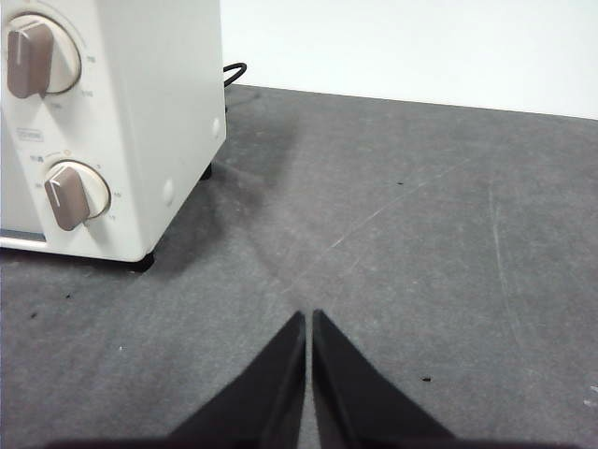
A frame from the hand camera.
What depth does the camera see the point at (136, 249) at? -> It's about 26.6 cm away.
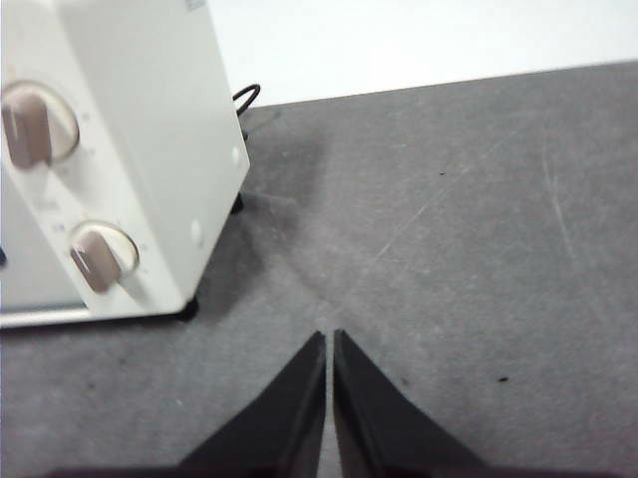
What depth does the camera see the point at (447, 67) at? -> It's about 65.1 cm away.
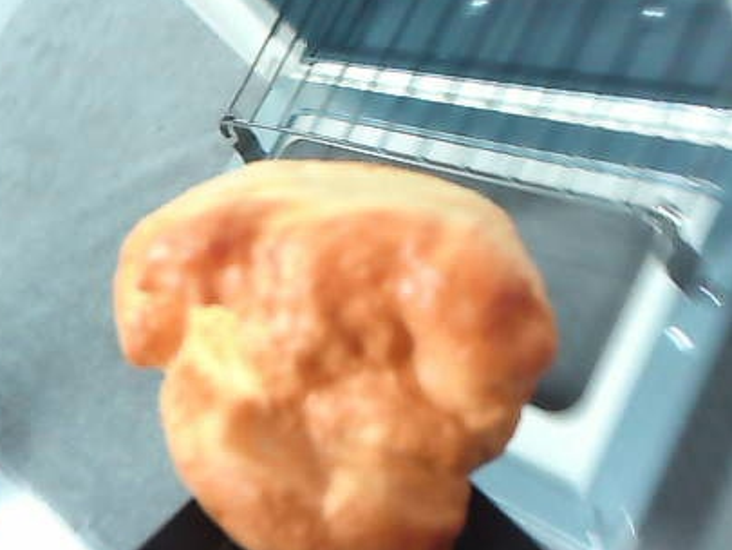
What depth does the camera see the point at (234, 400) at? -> It's about 7.8 cm away.
